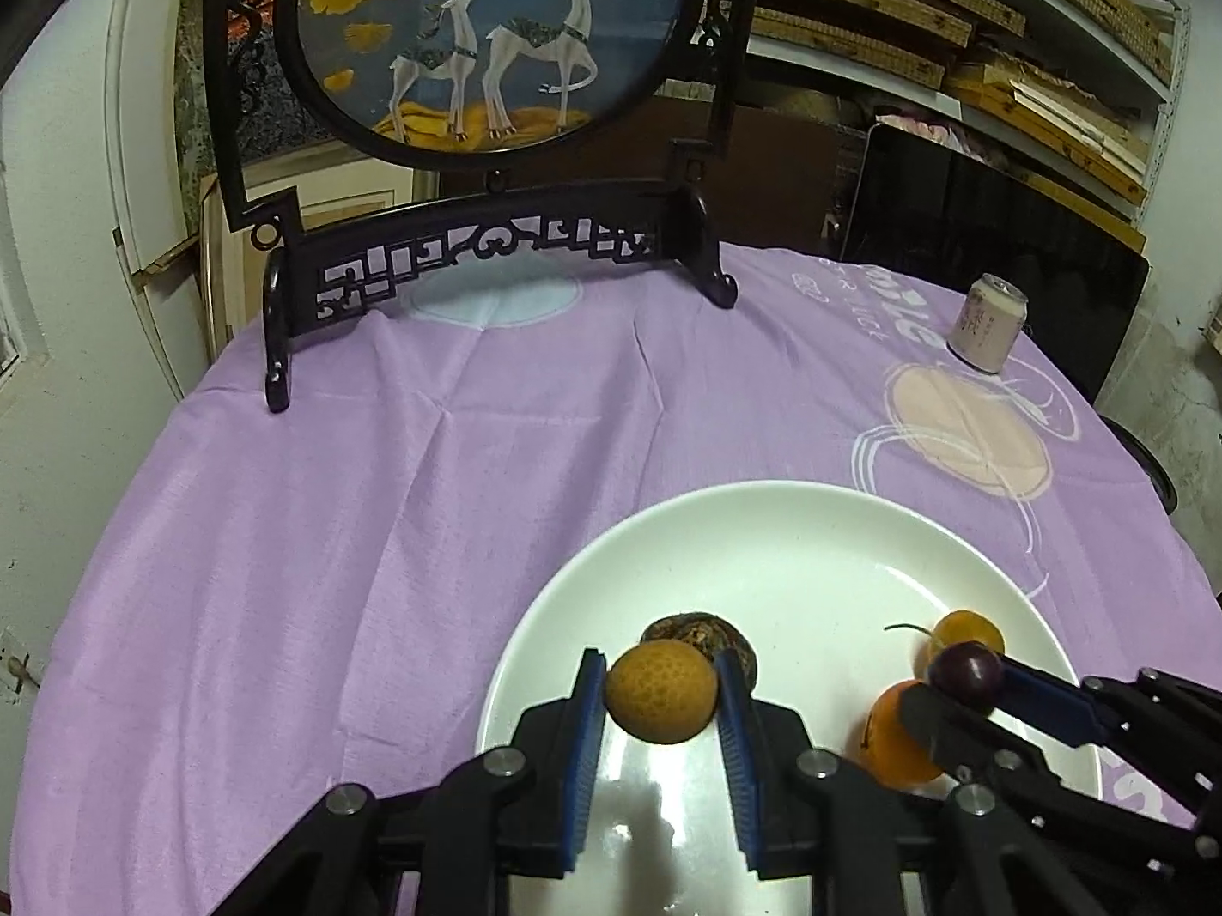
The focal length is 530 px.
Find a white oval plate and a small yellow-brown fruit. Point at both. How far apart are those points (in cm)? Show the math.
White oval plate: at (808, 567), depth ≈ 23.6 cm
Small yellow-brown fruit: at (659, 687), depth ≈ 10.8 cm
Offset in the image plane ≈ 7.1 cm
Depth offset = 23.6 − 10.8 = 12.8 cm
Total distance = √(offset in the image plane² + depth offset²) = √(7.1² + 12.8²) = 14.6 cm
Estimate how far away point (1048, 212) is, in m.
0.838
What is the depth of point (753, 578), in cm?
22.9
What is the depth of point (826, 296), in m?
0.482
